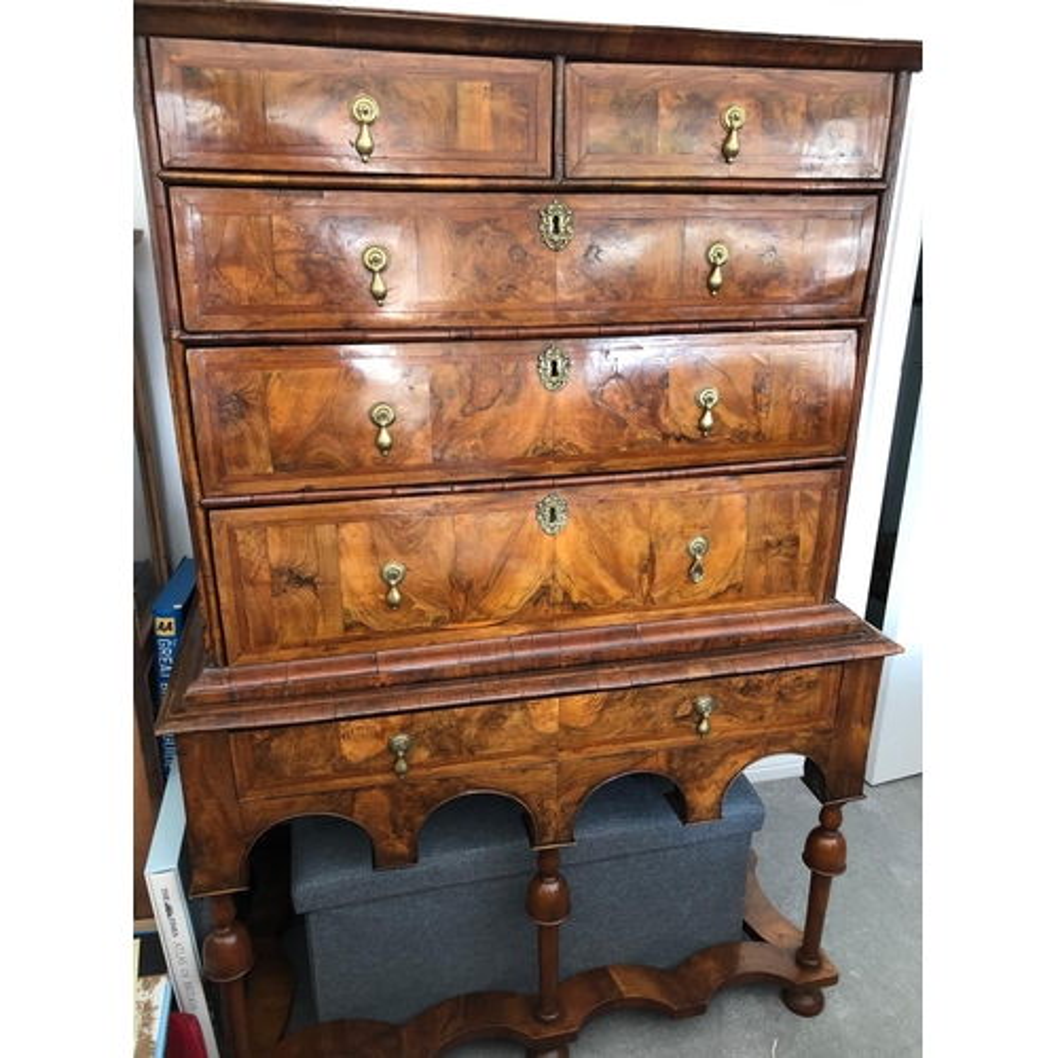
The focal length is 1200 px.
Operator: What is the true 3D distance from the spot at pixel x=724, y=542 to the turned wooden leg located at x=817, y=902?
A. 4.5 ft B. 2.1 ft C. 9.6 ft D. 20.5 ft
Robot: B
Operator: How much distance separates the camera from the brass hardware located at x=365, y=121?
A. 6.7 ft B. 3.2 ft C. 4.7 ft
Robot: C
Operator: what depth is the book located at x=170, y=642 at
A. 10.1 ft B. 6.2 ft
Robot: B
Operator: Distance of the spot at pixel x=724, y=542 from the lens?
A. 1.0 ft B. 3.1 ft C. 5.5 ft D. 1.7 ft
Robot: C
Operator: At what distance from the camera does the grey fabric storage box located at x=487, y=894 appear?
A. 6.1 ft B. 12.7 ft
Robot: A
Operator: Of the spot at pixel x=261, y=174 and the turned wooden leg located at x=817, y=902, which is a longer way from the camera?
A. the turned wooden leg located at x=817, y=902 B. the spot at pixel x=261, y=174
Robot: A
